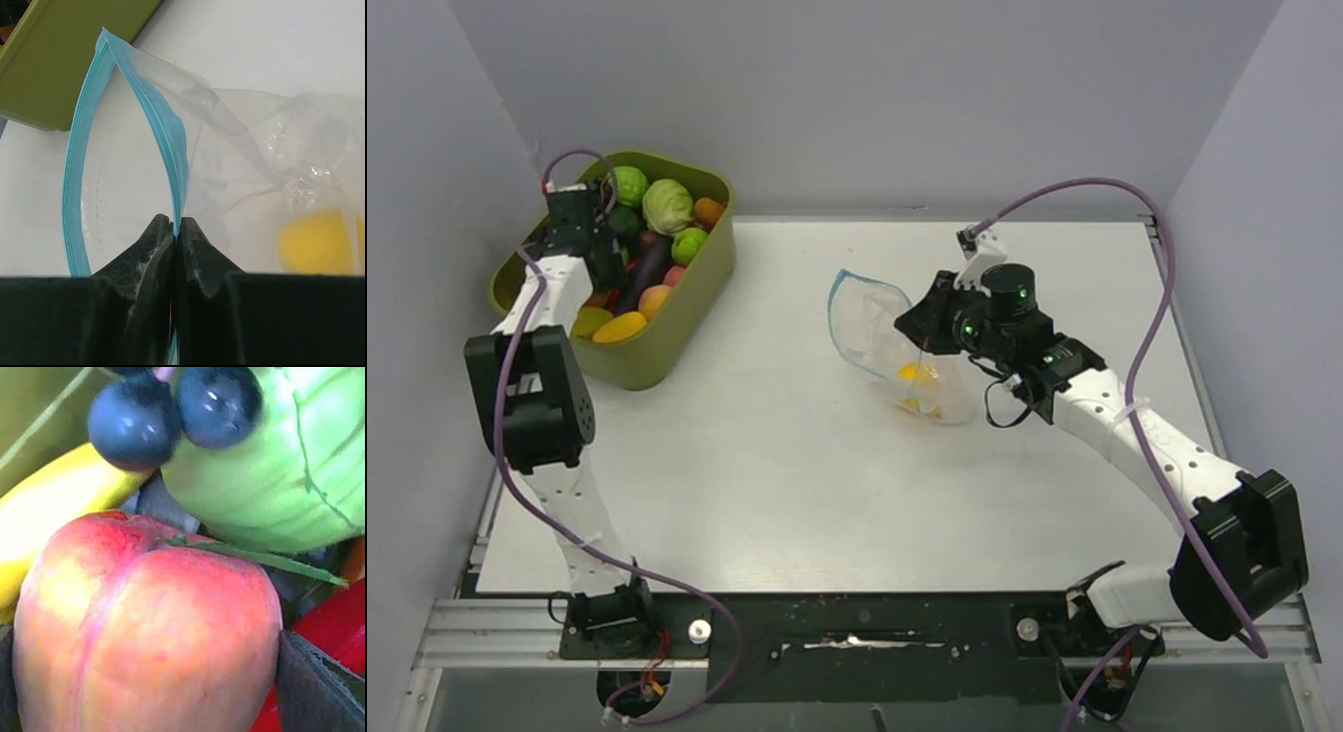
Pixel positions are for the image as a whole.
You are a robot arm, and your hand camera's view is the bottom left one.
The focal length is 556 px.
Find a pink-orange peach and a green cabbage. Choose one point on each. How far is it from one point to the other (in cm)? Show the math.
Pink-orange peach: at (138, 604), depth ≈ 12.0 cm
Green cabbage: at (323, 445), depth ≈ 12.2 cm
Gap across the image ≈ 5.4 cm
Depth gap = 12.2 - 12.0 = 0.2 cm
Distance = sqrt(gap across the image^2 + depth gap^2) = sqrt(5.4^2 + 0.2^2) = 5.4 cm
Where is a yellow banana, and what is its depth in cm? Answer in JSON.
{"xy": [9, 541], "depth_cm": 18.1}
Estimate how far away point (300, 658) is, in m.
0.119
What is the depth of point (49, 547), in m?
0.132
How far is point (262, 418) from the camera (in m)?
0.118
